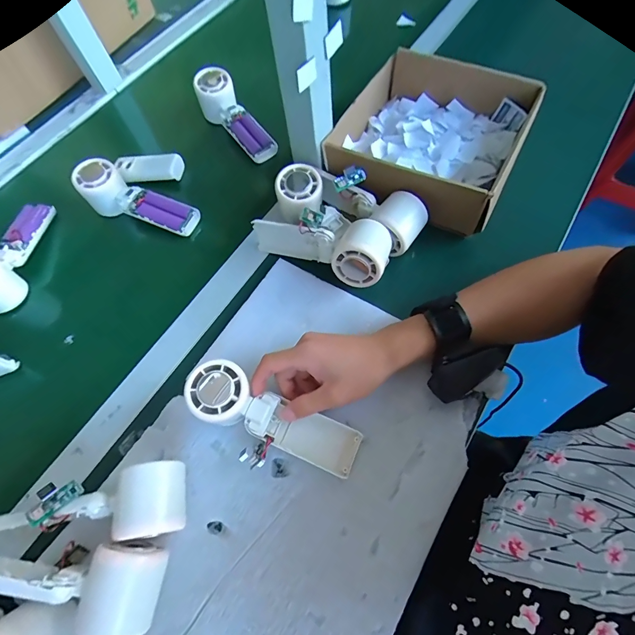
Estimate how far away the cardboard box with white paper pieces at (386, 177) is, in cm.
46.7
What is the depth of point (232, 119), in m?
0.522
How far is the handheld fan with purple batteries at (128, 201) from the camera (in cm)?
49.1
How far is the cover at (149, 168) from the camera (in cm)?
52.5
